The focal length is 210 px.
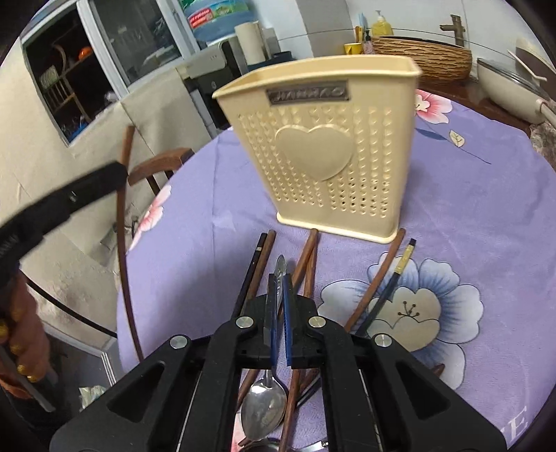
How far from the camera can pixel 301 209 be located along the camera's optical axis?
0.211 m

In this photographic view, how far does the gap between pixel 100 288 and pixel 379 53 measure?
162.9 cm

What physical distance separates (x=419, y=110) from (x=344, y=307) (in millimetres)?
410

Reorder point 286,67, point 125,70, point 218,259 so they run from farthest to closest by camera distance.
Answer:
1. point 125,70
2. point 218,259
3. point 286,67

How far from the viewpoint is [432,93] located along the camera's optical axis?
38.4cm

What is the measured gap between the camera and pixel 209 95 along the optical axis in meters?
0.818

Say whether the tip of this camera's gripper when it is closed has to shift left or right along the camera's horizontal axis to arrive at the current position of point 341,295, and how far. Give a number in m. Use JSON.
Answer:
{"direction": "right", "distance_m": 0.053}

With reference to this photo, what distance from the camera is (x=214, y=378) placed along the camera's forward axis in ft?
0.160

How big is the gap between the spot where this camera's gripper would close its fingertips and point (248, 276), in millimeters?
83

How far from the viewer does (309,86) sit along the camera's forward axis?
10.3 centimetres

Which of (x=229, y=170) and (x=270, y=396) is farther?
(x=229, y=170)

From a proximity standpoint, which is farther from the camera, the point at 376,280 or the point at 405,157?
the point at 376,280

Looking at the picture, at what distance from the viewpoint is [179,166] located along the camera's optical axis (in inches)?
18.27

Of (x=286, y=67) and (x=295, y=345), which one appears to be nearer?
(x=295, y=345)

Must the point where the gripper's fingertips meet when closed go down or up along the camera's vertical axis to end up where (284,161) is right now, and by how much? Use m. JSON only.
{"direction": "up", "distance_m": 0.086}

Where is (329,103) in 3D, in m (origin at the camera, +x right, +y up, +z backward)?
(0.030, 0.070, -0.107)

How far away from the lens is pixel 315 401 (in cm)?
11.9

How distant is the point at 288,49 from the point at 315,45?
121 mm

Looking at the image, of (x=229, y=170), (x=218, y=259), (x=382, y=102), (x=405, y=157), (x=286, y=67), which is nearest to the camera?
(x=382, y=102)

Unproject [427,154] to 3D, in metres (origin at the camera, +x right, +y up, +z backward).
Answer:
(0.216, 0.100, -0.240)

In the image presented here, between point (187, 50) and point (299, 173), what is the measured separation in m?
1.075

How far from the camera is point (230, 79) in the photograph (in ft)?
2.112

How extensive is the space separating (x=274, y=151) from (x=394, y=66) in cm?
12.2

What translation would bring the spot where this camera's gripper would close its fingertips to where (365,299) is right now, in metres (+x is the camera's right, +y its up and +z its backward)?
(0.070, -0.025, -0.028)

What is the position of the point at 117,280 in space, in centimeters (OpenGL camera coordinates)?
(-42.0, -14.8, -43.2)

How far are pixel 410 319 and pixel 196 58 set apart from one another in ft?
3.295

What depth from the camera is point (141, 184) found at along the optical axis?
85.7 cm
